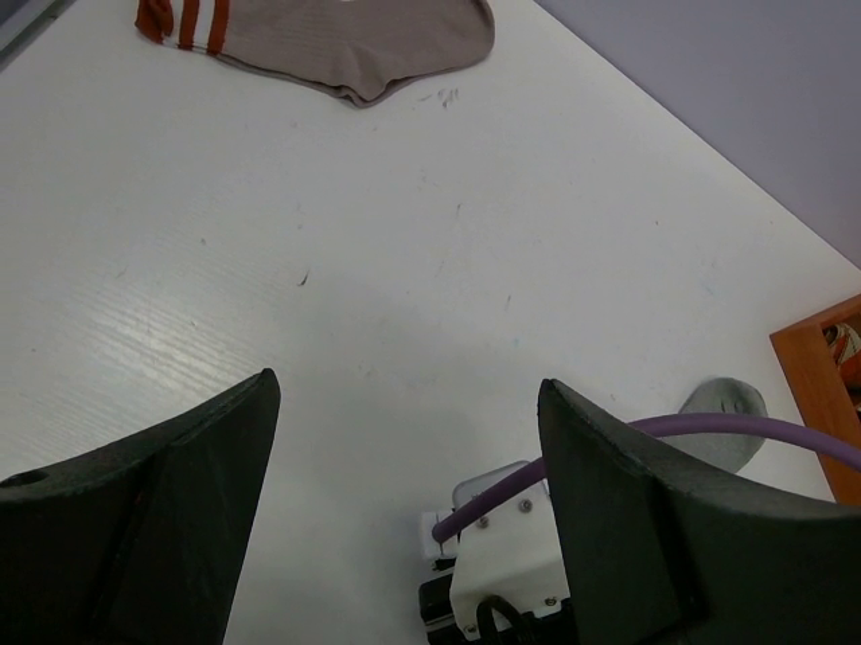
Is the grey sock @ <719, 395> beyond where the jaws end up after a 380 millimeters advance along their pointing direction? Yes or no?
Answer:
No
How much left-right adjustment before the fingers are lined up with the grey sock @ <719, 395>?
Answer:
Right: 27.9 centimeters
